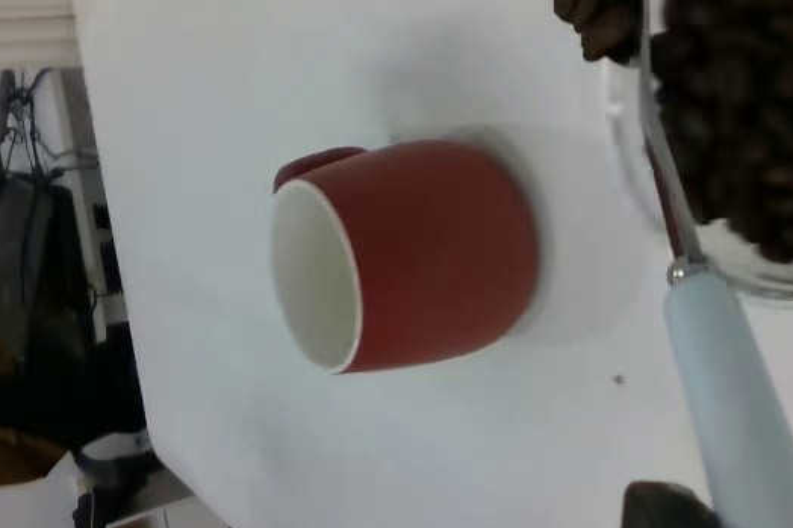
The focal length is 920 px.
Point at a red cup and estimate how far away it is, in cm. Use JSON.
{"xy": [409, 253], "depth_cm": 33.7}
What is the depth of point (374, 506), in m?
0.558
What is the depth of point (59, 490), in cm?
357.8
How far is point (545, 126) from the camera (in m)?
0.355
